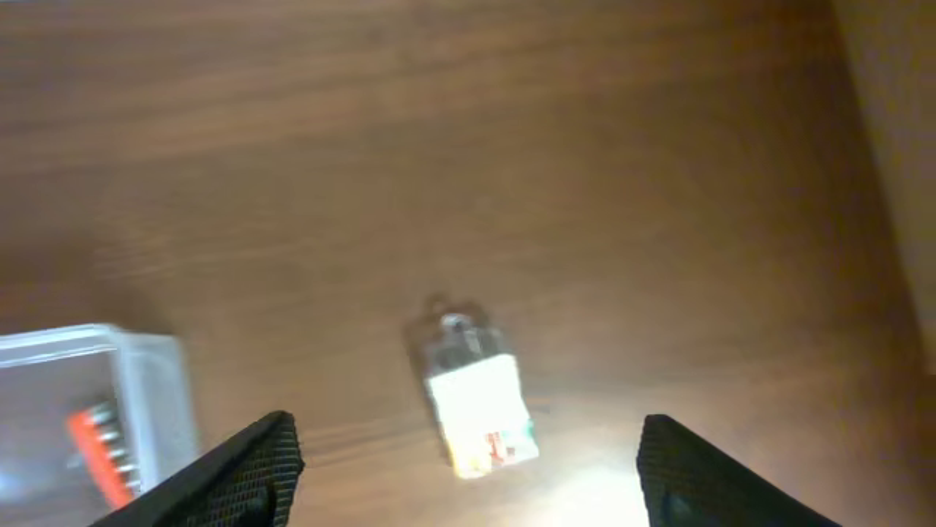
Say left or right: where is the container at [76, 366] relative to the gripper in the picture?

left

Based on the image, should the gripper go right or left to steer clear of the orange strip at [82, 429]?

right

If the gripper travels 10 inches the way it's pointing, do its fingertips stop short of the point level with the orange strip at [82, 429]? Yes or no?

No

